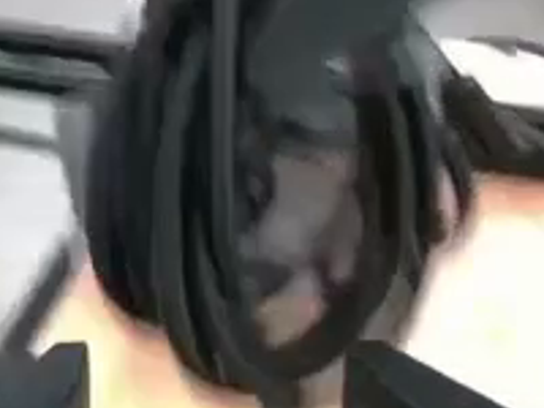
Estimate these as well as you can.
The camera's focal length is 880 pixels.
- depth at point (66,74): 0.652 metres
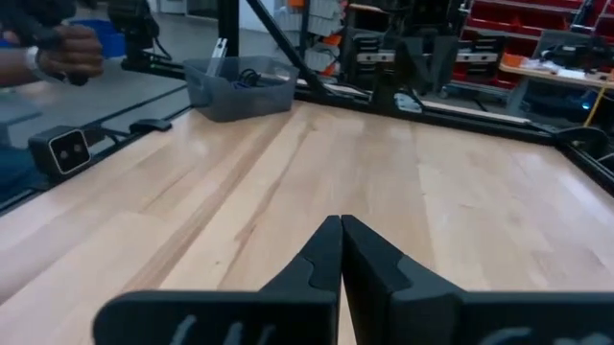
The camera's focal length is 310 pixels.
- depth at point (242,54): 0.715 metres
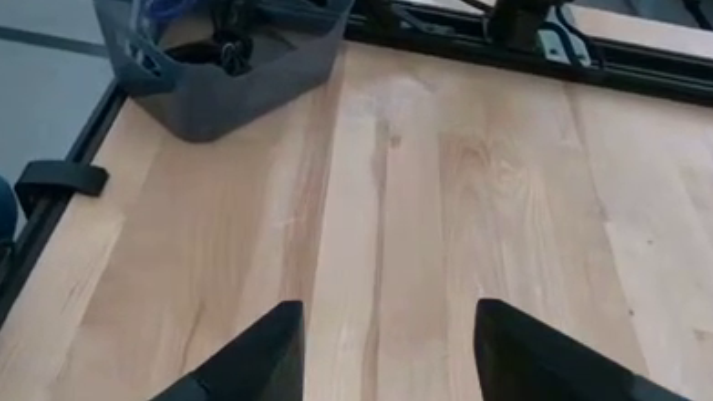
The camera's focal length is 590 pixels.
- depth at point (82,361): 0.335 metres
